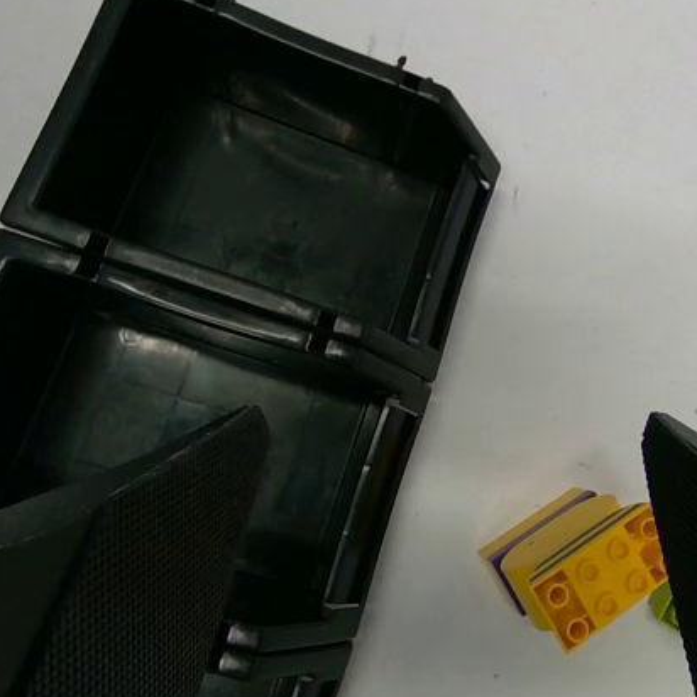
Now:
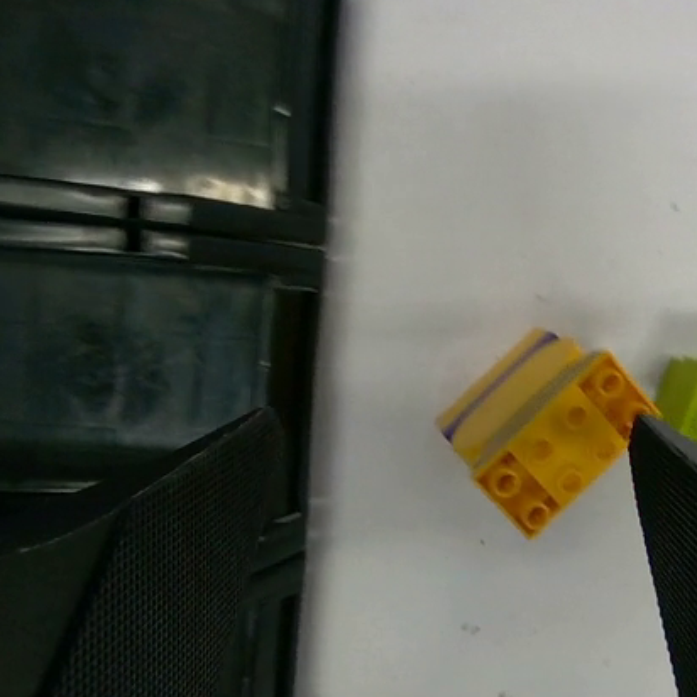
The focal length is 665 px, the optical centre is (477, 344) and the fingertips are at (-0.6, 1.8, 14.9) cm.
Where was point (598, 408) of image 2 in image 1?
[636, 549]
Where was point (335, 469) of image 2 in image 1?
[390, 578]
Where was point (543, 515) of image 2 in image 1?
[583, 631]
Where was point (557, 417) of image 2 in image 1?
[605, 547]
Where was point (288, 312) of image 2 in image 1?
[392, 429]
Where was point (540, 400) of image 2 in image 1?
[587, 535]
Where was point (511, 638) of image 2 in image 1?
out of view
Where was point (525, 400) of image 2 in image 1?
[571, 535]
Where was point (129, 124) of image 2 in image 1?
[299, 263]
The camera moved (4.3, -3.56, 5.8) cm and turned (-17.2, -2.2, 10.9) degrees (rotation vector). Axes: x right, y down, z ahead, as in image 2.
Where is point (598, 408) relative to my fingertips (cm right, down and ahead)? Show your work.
Same point in image 1: (636, 549)
Lens distortion: small
With the camera's turn undone = (636, 549) rotated by (17.2, 2.2, -10.9) degrees = (673, 311)
Parallax in y = 311 − 408 = -97 px
Pixels from centre = 311 − 344 = -33 px
Depth = (focal length × move down − pixels from centre × move ahead) / parallax = (665 × (-3.56) − (-33) × 5.8) / (-97) = (-2367.4 − (-191.4)) / (-97) = -2176 / (-97) = 22.4 cm
Right of the camera = (x − centre x) × depth / focal length = (598 − 477) × 22.4 / 665 = 4.1 cm
Down from the camera = (y − centre y) × depth / focal length = (408 − 344) × 22.4 / 665 = 2.2 cm
Offset = (right, down, depth) − fingertips = (4.1, 2.2, 22.4) − (-0.6, 1.8, 14.9) = (4.7, 0.4, 7.5) cm
Would the fingertips close on that exact spot? no
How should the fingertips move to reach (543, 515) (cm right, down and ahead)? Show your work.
Same point in image 1: (583, 631)
Lens distortion: small
With the camera's turn undone = (583, 631) rotated by (17.2, 2.2, -10.9) degrees = (632, 393)
Parallax in y = 393 − 515 = -122 px
Pixels from centre = 393 − 344 = 49 px
Depth = (focal length × move down − pixels from centre × move ahead) / parallax = (665 × (-3.56) − 49 × 5.8) / (-122) = (-2367.4 − 284.2) / (-122) = -2651.6 / (-122) = 21.7 cm
Right of the camera = (x − centre x) × depth / focal length = (543 − 477) × 21.7 / 665 = 2.2 cm
Down from the camera = (y − centre y) × depth / focal length = (515 − 344) × 21.7 / 665 = 5.6 cm
Offset = (right, down, depth) − fingertips = (2.2, 5.6, 21.7) − (-0.6, 1.8, 14.9) = (2.8, 3.8, 6.8) cm
Would the fingertips close on that exact spot? no
